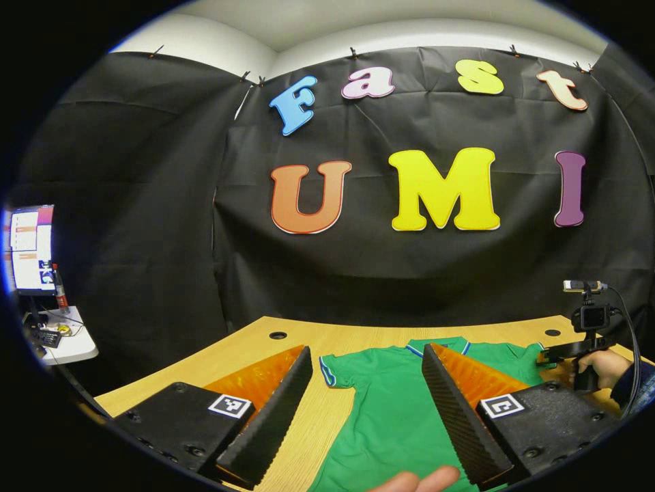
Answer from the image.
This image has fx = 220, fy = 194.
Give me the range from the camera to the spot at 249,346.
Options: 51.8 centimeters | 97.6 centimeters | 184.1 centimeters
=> 51.8 centimeters
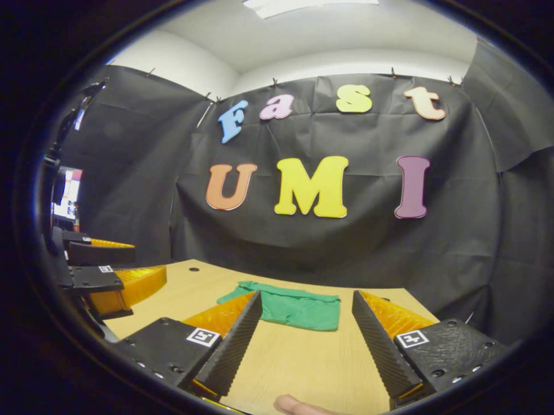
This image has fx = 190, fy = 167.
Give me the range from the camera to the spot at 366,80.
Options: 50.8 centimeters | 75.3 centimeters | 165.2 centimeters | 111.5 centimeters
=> 75.3 centimeters
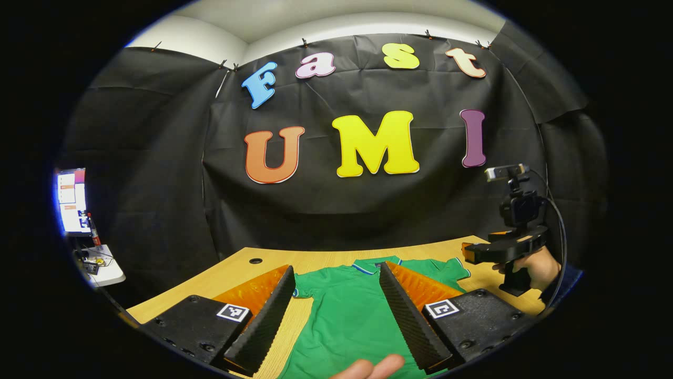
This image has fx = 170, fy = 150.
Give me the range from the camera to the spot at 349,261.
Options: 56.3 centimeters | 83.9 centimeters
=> 56.3 centimeters
